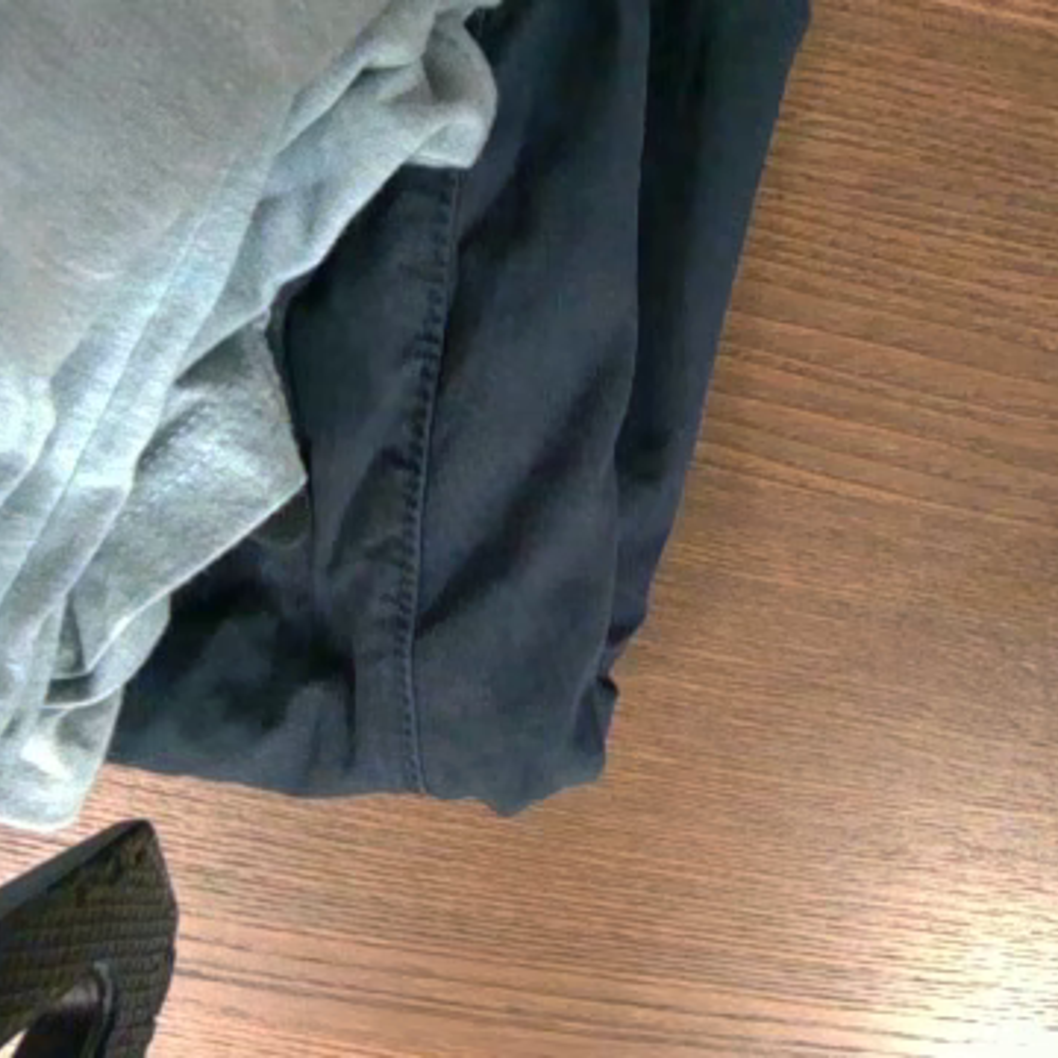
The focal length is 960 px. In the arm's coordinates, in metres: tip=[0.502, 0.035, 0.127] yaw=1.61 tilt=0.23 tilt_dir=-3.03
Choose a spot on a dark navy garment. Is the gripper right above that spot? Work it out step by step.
Dark navy garment: at (386, 656)
Where the gripper would land: (646, 571)
Gap right in the picture ≈ -0.049 m
Gap up in the picture ≈ -0.011 m
Picture right, in the arm's axes = (cos(yaw), sin(yaw)) = (cos(1.61), sin(1.61)) = (-0.039, 0.999)
Picture up, in the arm's axes = (-sin(yaw), cos(yaw)) = (-0.999, -0.039)
Move = gap right × picture right + gap up × picture up = -0.049 × (-0.039, 0.999) + (-0.011) × (-0.999, -0.039) = (0.013, -0.049) m
Goal = tip + move = (0.502, 0.035) + (0.013, -0.049) = (0.515, -0.014) m
Distance to move = √(0.013² + (-0.049)²) = 0.051 m
Lined up (within 0.02 m)? 0.051 ≥ 0.02, so no
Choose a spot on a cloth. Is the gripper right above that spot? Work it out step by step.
Cloth: at (27, 189)
Where the gripper would land: (646, 571)
Gap right in the picture ≈ -0.077 m
Gap up in the picture ≈ 0.068 m
Picture right, in the arm's axes = (cos(yaw), sin(yaw)) = (cos(1.61), sin(1.61)) = (-0.039, 0.999)
Picture up, in the arm's axes = (-sin(yaw), cos(yaw)) = (-0.999, -0.039)
Move = gap right × picture right + gap up × picture up = -0.077 × (-0.039, 0.999) + 0.068 × (-0.999, -0.039) = (-0.065, -0.080) m
Goal = tip + move = (0.502, 0.035) + (-0.065, -0.080) = (0.437, -0.045) m
Distance to move = √((-0.065)² + (-0.080)²) = 0.103 m
Lined up (within 0.02 m)? 0.103 ≥ 0.02, so no
